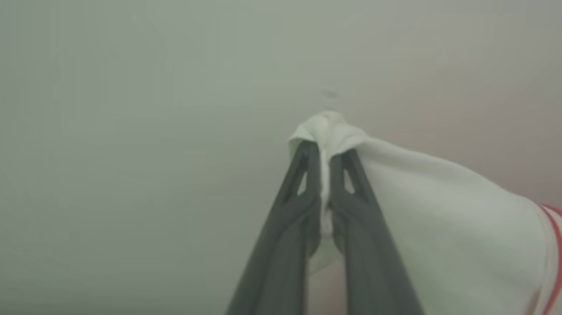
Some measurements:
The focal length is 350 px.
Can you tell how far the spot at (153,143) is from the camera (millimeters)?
284 mm
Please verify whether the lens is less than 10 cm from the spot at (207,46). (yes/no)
No
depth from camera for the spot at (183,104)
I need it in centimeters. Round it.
26 cm
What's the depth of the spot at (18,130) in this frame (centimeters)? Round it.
30 cm
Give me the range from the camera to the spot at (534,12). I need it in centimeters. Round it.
18 cm
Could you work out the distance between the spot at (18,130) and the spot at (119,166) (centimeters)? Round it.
8 cm
